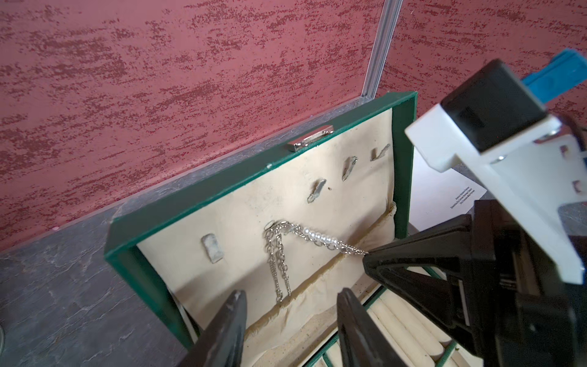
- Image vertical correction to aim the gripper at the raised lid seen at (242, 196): up
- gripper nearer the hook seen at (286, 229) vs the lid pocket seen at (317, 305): hook
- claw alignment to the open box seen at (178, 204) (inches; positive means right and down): -2, -1
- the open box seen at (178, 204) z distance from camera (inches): 4
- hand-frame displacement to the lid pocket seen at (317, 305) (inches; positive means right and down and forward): 1, 4, 2
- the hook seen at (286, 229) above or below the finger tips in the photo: above
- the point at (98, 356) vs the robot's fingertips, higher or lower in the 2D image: lower
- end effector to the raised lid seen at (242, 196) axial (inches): 2
